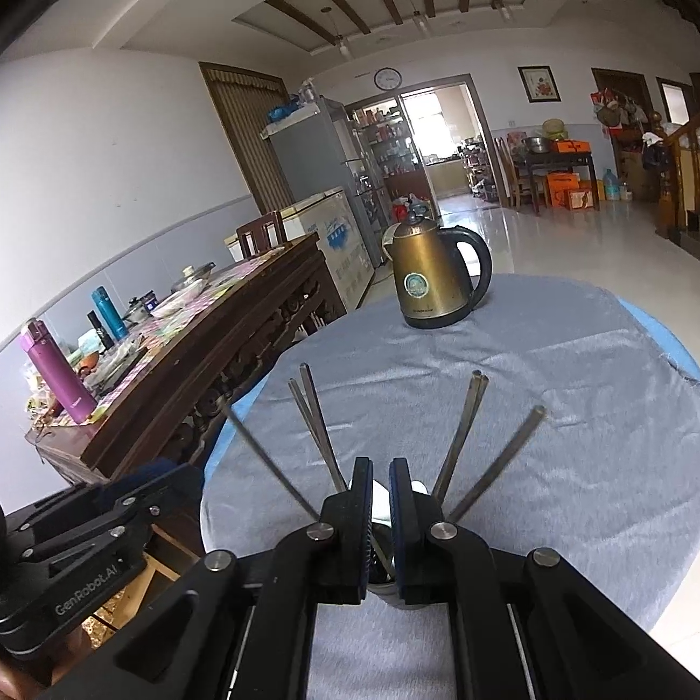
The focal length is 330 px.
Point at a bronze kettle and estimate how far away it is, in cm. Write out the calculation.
Pixel: (438, 295)
Endpoints: (387, 243), (478, 301)
Size in pixels = √((478 − 387)² + (301 − 243)²) = 108 px
Physical size ≈ 21.9 cm
Distance = focal length × physical size / size in pixels = 330 × 21.9 / 108 = 66.9 cm
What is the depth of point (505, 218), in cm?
329.1
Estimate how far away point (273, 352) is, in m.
0.82
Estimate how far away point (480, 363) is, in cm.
52.6
